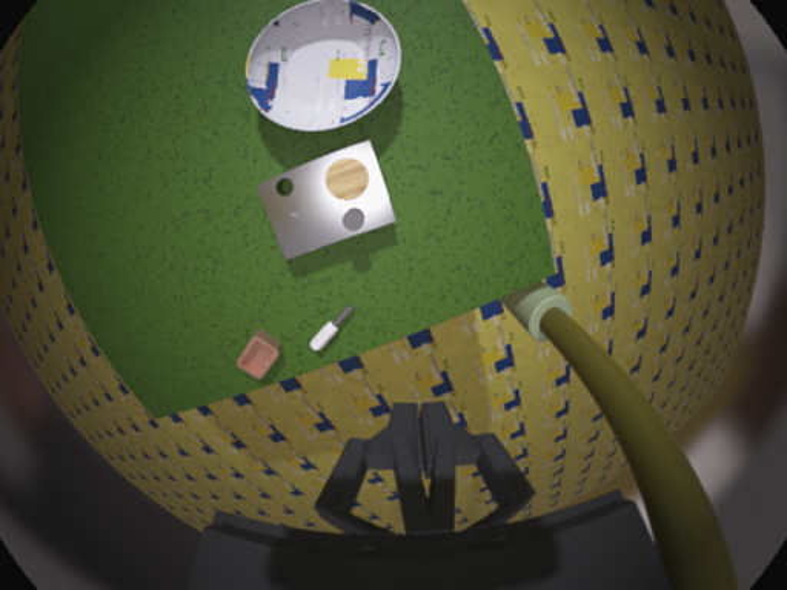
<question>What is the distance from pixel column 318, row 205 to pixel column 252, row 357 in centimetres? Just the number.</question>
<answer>28.1</answer>
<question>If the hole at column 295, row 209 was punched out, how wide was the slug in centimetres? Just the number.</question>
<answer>1.6</answer>
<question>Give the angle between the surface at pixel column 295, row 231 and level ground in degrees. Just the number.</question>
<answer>0</answer>
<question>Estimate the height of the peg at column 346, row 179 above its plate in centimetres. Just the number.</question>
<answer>1.4</answer>
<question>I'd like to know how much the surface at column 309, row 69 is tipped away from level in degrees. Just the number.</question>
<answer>0</answer>
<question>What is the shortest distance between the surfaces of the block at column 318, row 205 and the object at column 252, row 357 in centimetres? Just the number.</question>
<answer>13.8</answer>
